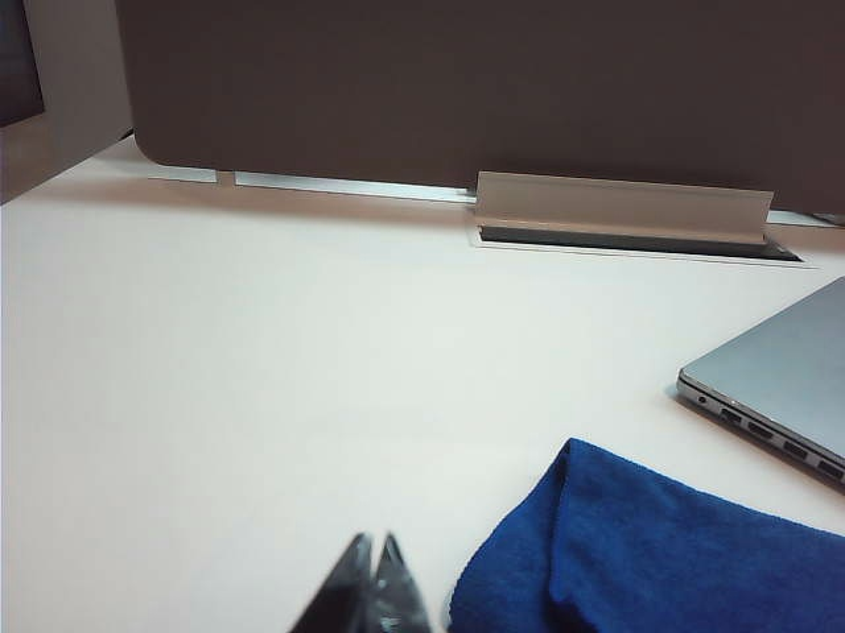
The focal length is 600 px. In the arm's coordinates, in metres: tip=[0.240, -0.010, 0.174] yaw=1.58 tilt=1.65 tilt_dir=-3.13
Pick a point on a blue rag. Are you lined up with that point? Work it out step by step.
Blue rag: at (660, 554)
Spot straight below the gripper: below the image
Error right in the image ~ 0.124 m
Error up in the image ~ 0.145 m
Image right, in the arm's axes = (cos(yaw), sin(yaw)) = (cos(1.58), sin(1.58)) = (-0.009, 1.000)
Image up, in the arm's axes = (-sin(yaw), cos(yaw)) = (-1.000, -0.009)
Move = error right * image right + error up * image up = 0.124 * (-0.009, 1.000) + 0.145 * (-1.000, -0.009) = (-0.146, 0.123) m
Target = tip + move = (0.240, -0.010) + (-0.146, 0.123) = (0.094, 0.113) m
Length of the move = sqrt((-0.146)**2 + 0.123**2) = 0.191 m
Lined up (within 0.02 m)? 0.191 >= 0.02, so no
